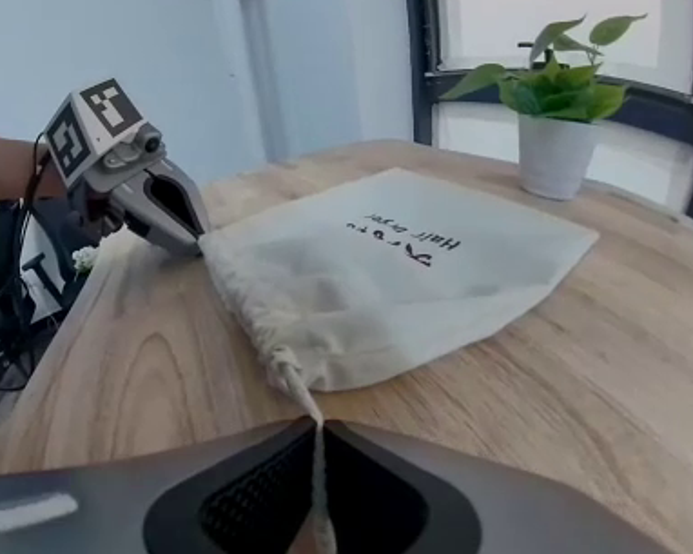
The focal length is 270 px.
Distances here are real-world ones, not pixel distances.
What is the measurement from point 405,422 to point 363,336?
48 millimetres

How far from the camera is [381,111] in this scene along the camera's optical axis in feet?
2.962

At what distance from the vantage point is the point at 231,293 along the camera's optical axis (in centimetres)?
19.1

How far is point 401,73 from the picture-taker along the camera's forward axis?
0.870 metres

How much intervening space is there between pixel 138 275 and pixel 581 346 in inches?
15.03

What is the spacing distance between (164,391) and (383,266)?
15.9cm

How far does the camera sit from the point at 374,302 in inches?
6.21

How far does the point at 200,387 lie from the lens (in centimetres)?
13.2

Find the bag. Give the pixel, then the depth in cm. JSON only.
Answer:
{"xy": [396, 278], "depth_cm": 17.4}

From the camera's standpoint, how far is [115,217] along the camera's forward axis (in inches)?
9.01

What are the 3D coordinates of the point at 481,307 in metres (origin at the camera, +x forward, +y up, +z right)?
(0.155, -0.018, 0.081)

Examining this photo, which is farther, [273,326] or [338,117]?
[338,117]

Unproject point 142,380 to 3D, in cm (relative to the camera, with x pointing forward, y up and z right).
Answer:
(13.7, -6.3, -12.5)

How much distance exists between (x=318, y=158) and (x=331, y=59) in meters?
0.560

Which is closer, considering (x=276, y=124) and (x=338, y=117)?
(x=338, y=117)

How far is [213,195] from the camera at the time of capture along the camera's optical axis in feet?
1.580

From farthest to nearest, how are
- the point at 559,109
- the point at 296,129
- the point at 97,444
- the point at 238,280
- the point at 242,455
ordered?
the point at 296,129 > the point at 559,109 > the point at 238,280 > the point at 97,444 > the point at 242,455

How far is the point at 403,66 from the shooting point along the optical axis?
2.820ft
